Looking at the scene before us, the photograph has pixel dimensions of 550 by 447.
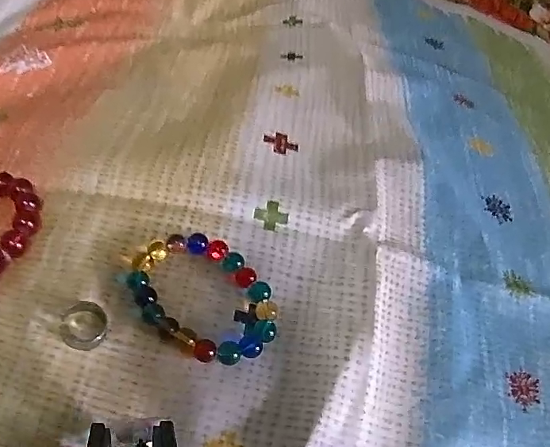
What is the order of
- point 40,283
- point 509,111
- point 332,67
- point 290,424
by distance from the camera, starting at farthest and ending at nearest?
point 509,111, point 332,67, point 40,283, point 290,424

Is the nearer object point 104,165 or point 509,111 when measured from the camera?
point 104,165

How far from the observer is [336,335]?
20.6cm

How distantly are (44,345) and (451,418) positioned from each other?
0.179 metres

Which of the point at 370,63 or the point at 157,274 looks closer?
the point at 157,274

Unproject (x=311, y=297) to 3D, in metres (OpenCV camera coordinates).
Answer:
(0.017, 0.032, 0.217)

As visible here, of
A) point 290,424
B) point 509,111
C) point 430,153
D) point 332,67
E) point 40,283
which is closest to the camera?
point 290,424

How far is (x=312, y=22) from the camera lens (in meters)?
0.406

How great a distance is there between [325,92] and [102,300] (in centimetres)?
21.0

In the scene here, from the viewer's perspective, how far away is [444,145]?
314 millimetres

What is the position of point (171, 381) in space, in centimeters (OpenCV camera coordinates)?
(-4.0, 6.1, 18.0)

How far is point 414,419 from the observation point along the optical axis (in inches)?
7.50

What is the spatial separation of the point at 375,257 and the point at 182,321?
0.327ft

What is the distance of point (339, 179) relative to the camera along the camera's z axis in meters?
0.268

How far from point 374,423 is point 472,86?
32.4cm

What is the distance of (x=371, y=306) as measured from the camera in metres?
0.219

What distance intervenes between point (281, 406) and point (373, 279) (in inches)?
3.06

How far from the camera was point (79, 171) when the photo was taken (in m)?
0.246

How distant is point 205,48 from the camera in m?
0.354

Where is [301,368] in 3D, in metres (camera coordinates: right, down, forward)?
(0.012, 0.058, 0.193)

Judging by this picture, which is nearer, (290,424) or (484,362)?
(290,424)

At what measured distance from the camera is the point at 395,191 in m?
0.270

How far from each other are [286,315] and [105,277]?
8.2cm
